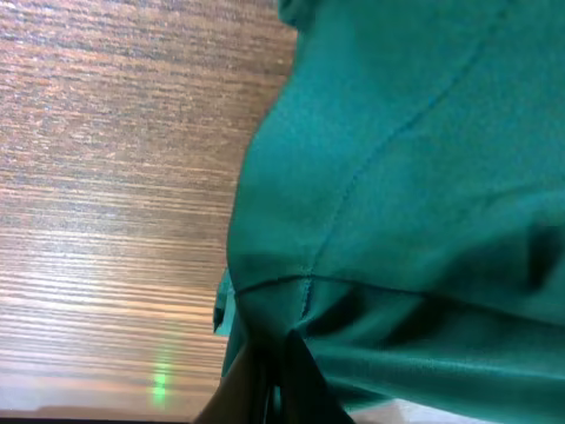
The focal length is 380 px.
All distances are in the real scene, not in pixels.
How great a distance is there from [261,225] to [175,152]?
34 mm

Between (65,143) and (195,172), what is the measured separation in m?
0.04

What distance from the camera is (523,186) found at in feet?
0.35

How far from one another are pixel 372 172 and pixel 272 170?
2.7cm

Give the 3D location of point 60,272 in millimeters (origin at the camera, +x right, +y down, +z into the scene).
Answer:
(-88, 24, 150)

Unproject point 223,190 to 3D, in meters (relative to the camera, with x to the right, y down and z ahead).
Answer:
(-0.018, -0.007, 0.118)

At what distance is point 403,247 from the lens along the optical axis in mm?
123

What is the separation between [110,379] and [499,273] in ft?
0.76

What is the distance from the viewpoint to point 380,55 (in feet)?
0.27

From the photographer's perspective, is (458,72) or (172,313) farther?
(172,313)

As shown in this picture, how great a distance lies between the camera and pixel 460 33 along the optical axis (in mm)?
78

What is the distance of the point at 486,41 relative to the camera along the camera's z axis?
7.9cm

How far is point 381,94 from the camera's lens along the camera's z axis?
8.9 centimetres

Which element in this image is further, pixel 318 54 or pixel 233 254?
pixel 233 254

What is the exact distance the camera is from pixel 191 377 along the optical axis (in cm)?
24.2

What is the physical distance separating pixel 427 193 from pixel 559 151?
3.4cm

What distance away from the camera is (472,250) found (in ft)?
0.41

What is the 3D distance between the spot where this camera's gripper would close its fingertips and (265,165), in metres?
0.05

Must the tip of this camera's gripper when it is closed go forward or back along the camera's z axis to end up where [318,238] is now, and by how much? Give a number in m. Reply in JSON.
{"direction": "forward", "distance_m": 0.026}

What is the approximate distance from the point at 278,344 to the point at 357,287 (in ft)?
0.18

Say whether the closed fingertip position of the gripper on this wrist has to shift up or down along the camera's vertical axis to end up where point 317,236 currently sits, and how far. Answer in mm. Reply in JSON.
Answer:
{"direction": "up", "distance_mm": 26}

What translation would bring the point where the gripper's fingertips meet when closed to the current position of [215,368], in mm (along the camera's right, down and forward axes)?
(-38, 60, 134)

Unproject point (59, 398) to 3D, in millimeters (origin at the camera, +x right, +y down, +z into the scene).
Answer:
(-159, 133, 268)

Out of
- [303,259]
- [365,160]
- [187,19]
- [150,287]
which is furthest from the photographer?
[150,287]

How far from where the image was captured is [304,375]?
0.07 m

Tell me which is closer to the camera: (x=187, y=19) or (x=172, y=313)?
(x=187, y=19)

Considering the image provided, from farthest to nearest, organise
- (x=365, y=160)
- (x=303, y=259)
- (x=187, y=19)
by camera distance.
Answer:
(x=303, y=259), (x=365, y=160), (x=187, y=19)
